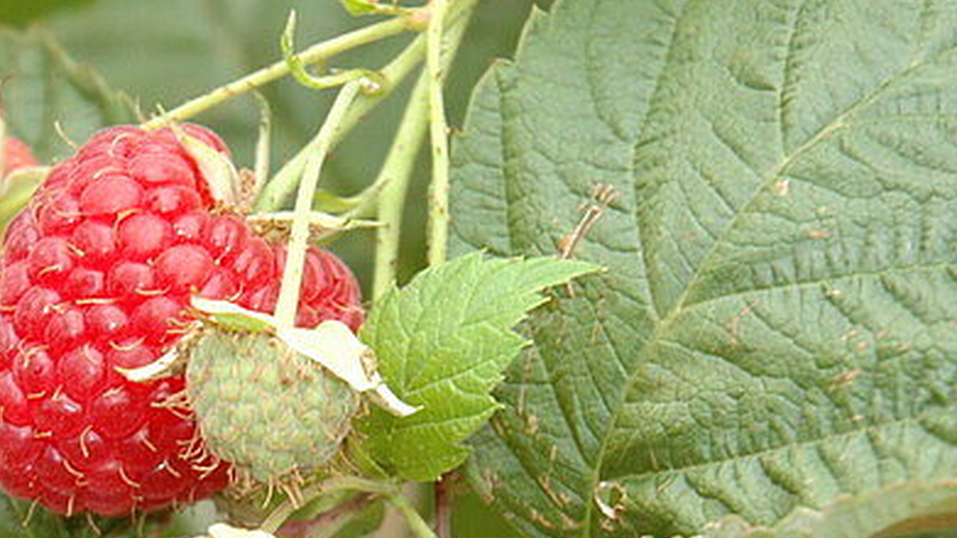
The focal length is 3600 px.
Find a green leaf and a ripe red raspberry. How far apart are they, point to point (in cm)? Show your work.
Green leaf: at (884, 206), depth ≈ 21.3 cm
Ripe red raspberry: at (116, 324), depth ≈ 20.6 cm
Offset in the image plane ≈ 4.6 cm
Depth offset = 21.3 - 20.6 = 0.7 cm
Straight-line distance = √(offset in the image plane² + depth offset²) = √(4.6² + 0.7²) = 4.7 cm
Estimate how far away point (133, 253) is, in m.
0.21
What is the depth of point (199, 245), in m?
0.21
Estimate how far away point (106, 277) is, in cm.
20.7
